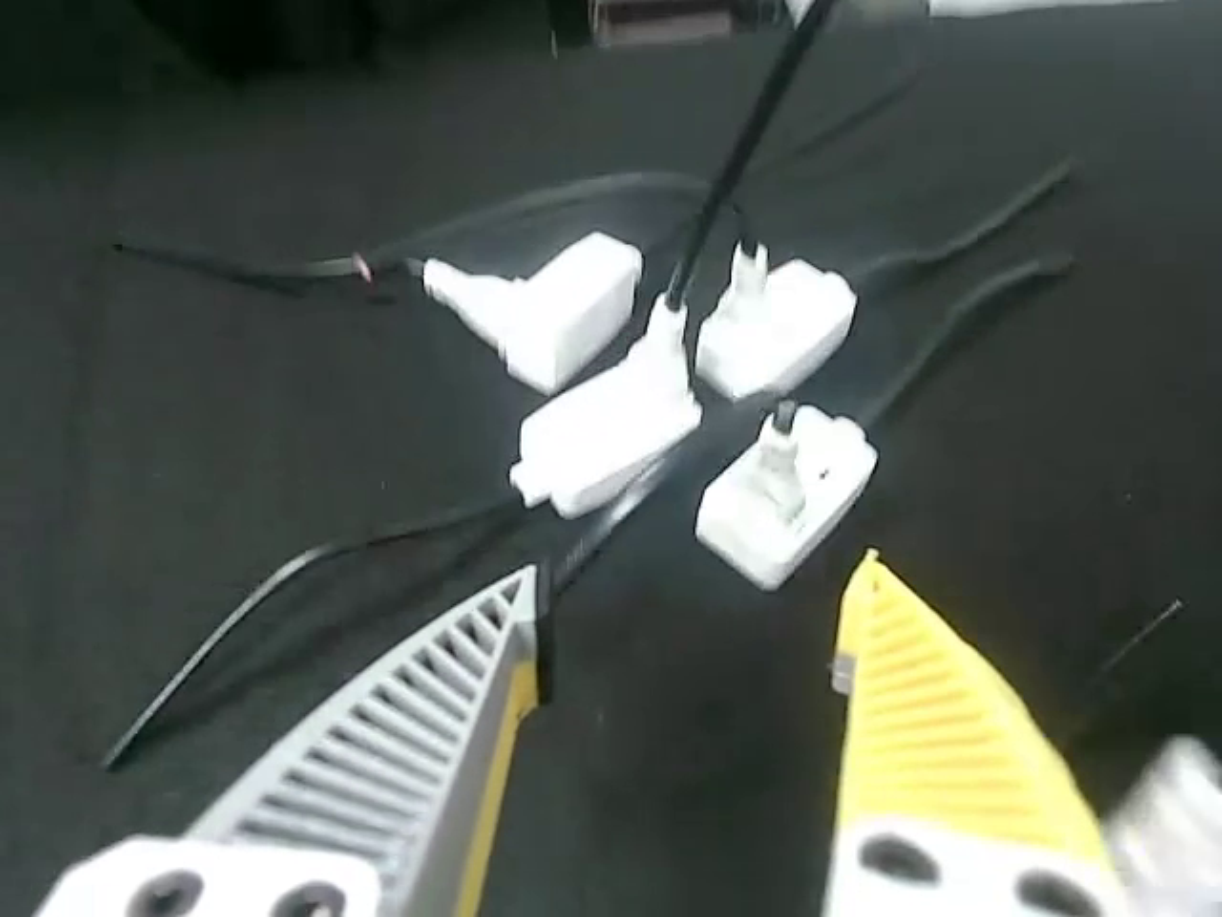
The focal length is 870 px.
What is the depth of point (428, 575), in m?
0.244
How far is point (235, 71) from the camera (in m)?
0.411
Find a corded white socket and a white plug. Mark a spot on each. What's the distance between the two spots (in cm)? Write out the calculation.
Corded white socket: pixel (778, 323), depth: about 26.2 cm
White plug: pixel (774, 505), depth: about 23.5 cm
Offset in the image plane: about 5.3 cm
Depth offset = 26.2 - 23.5 = 2.7 cm
Total distance = sqrt(offset in the image plane^2 + depth offset^2) = sqrt(5.3^2 + 2.7^2) = 5.9 cm
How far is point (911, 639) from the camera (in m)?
0.105
